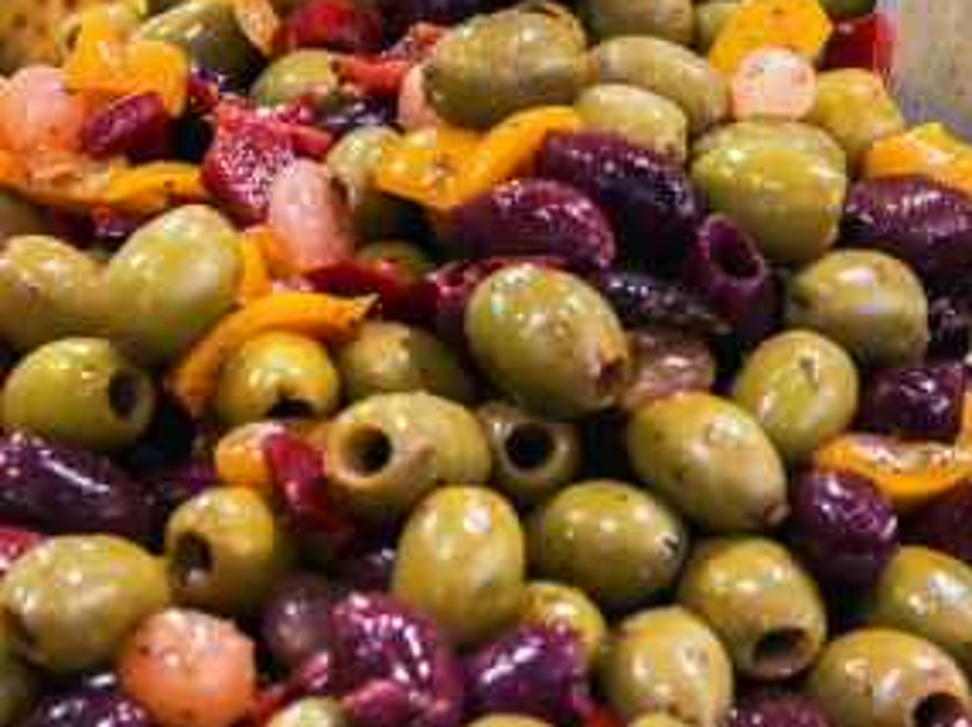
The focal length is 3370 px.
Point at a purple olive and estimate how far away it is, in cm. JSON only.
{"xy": [400, 667], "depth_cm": 40.2}
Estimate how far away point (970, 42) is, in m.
0.567
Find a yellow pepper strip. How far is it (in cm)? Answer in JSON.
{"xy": [260, 322], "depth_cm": 45.4}
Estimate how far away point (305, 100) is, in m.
0.509
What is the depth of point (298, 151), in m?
0.491
